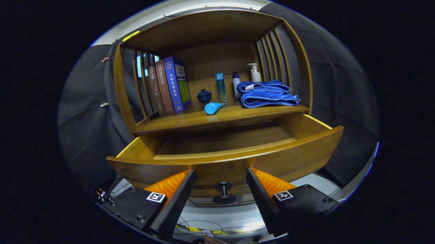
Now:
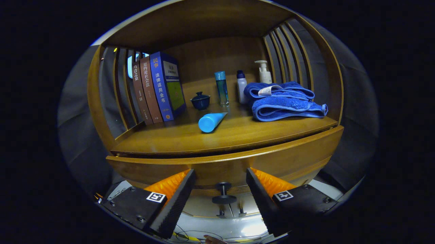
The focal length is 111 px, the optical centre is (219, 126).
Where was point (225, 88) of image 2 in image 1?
[223, 86]
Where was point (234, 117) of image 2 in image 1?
[230, 106]
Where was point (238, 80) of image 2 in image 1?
[234, 80]
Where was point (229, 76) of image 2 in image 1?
[227, 76]
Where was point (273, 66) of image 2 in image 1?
[263, 67]
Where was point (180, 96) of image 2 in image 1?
[187, 92]
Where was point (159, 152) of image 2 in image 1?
[178, 126]
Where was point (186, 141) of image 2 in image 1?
[197, 119]
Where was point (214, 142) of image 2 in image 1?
[215, 118]
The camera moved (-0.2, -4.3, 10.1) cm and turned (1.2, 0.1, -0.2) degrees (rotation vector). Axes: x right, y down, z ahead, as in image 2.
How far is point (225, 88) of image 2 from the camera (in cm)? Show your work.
In image 1: (223, 86)
Lens distortion: too large to triangulate
Depth ≈ 35.6 cm
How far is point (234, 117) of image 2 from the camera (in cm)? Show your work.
In image 1: (230, 106)
Lens distortion: small
Without the rotation = (230, 106) rotated by (-1.2, -0.1, 0.2) degrees = (230, 108)
Disparity in y = 108 - 117 = -9 px, too small to triangulate
Depth ≈ 25.4 cm
